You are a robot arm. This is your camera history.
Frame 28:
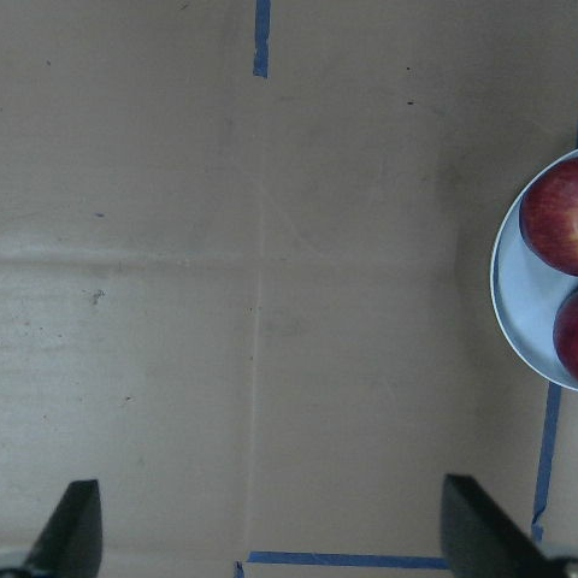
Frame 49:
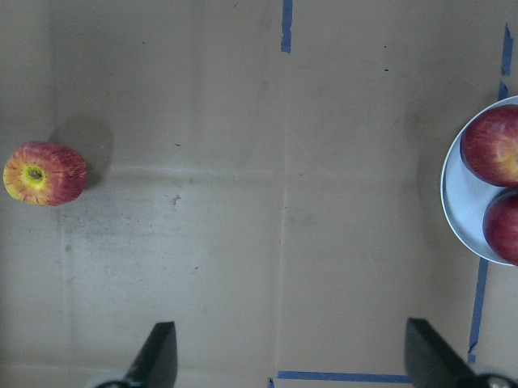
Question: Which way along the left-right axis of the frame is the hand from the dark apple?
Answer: left

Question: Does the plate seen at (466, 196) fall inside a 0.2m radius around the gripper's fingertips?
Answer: no

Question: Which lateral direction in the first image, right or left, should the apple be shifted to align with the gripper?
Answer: left

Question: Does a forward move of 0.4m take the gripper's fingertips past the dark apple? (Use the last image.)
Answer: yes

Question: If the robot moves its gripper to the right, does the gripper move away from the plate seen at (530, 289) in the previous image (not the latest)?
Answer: no

